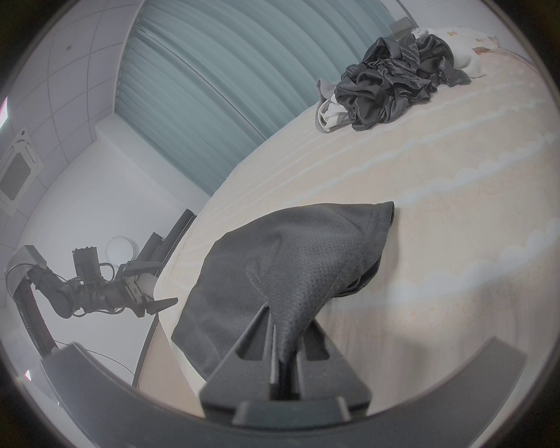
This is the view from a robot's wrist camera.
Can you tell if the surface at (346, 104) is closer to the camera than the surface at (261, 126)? Yep.
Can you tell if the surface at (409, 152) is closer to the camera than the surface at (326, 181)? Yep.
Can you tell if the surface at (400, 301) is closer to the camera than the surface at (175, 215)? Yep.
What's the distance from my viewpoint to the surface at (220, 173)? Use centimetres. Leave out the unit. 210.4
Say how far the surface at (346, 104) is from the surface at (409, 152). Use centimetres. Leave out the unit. 15.7
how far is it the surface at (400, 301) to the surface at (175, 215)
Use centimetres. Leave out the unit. 299.4
